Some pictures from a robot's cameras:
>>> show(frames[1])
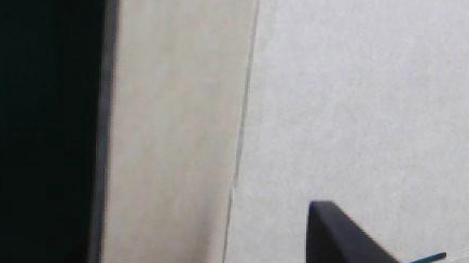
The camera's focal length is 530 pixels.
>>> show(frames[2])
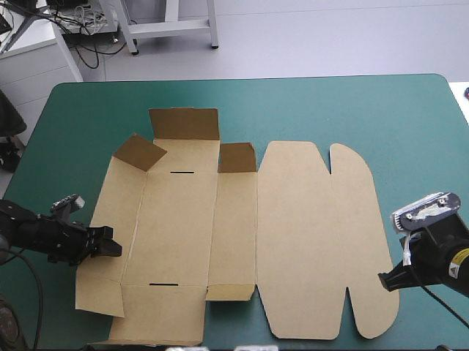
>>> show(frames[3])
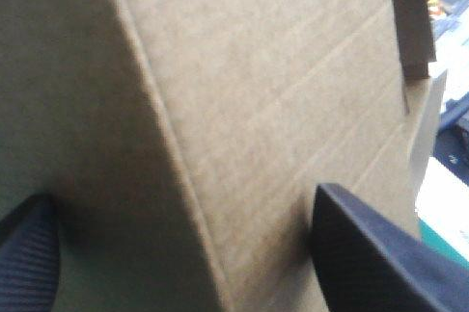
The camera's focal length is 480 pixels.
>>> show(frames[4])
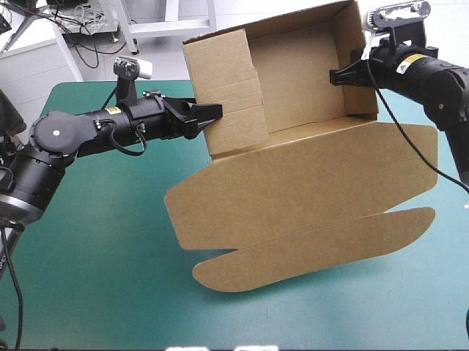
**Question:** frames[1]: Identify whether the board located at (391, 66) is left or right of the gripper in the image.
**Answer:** right

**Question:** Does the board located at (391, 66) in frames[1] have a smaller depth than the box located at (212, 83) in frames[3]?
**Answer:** No.

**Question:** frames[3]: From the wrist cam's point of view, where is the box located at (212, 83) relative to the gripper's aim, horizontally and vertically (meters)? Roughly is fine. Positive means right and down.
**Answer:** (0.01, -0.04)

